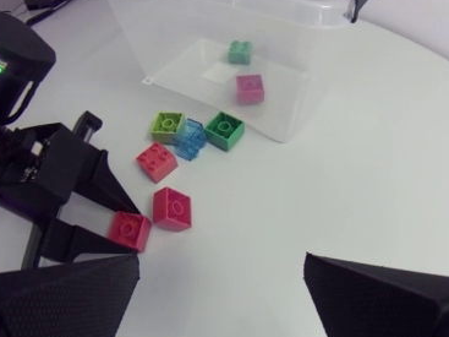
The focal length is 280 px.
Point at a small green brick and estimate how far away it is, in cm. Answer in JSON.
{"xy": [226, 128], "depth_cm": 30.2}
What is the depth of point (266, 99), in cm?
25.8
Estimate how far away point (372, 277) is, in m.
0.061
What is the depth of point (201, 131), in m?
0.289
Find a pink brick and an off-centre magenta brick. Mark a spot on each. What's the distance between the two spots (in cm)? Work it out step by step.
Pink brick: at (171, 211), depth ~ 24.8 cm
Off-centre magenta brick: at (129, 232), depth ~ 24.7 cm
Difference across the image ~ 4.6 cm
Depth difference = 24.8 - 24.7 = 0.1 cm
Straight-line distance = sqrt(difference across the image**2 + depth difference**2) = sqrt(4.6**2 + 0.1**2) = 4.6 cm
